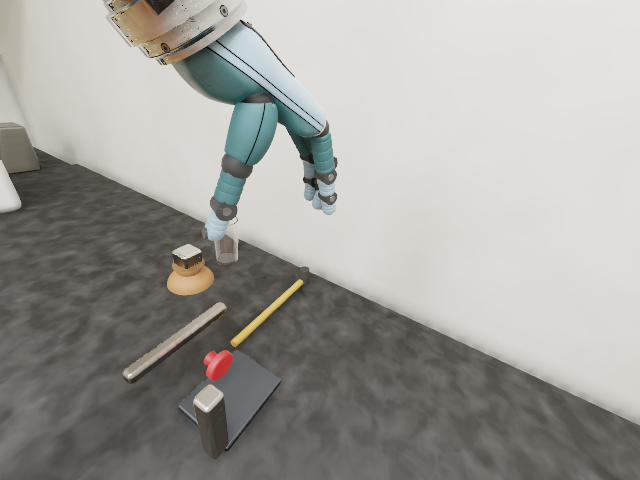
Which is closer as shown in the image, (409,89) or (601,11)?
(601,11)

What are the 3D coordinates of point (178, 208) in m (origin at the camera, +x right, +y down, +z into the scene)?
(-0.547, -0.122, 1.048)

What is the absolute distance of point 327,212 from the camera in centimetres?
23.7

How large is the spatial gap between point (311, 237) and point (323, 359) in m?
0.332

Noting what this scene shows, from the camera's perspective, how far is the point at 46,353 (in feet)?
1.602

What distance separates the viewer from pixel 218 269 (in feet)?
2.445

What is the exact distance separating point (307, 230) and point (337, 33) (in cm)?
44.7

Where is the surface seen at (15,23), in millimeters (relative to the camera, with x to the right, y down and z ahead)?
(-1263, -898, 1125)

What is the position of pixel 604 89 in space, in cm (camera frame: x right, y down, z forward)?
(40.1, -21.2, 38.3)

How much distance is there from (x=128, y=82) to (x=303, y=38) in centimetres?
70.2

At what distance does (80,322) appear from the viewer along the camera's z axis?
55.1 centimetres

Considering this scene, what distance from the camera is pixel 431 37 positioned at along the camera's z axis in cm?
45.7

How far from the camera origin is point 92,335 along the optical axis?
53.0 cm

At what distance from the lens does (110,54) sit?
0.895 meters

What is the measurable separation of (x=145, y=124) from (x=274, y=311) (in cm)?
82.1

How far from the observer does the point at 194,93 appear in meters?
0.775

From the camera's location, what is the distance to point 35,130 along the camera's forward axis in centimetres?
145.2

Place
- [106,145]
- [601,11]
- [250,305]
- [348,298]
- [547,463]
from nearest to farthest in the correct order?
[601,11] < [547,463] < [250,305] < [348,298] < [106,145]

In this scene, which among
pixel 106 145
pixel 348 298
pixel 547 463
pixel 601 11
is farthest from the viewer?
pixel 106 145

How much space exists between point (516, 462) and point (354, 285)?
44.9cm

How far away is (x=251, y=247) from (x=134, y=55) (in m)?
0.694

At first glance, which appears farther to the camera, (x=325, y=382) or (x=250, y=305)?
(x=250, y=305)

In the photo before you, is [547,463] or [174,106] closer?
[547,463]
